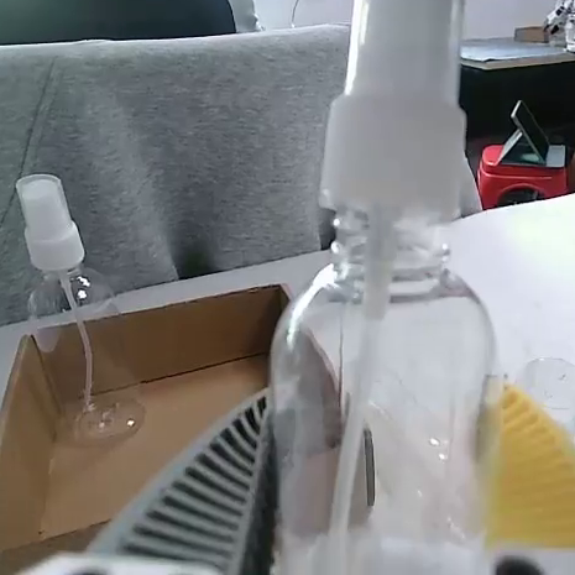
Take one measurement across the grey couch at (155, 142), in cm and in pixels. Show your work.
True size ~ 18.6 cm
Endpoints: (149, 41), (164, 280)
Apparent size = sqrt((164 - 149)**2 + (280 - 41)**2) = 239 px
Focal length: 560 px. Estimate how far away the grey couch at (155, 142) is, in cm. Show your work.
Distance = focal length * true size / apparent size = 560 * 18.6 / 239 = 43.6 cm
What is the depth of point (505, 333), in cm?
39.2
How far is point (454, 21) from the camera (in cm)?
8.4
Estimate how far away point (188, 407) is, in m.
0.34
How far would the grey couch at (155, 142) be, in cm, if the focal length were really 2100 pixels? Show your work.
Distance = focal length * true size / apparent size = 2100 * 18.6 / 239 = 163.4 cm
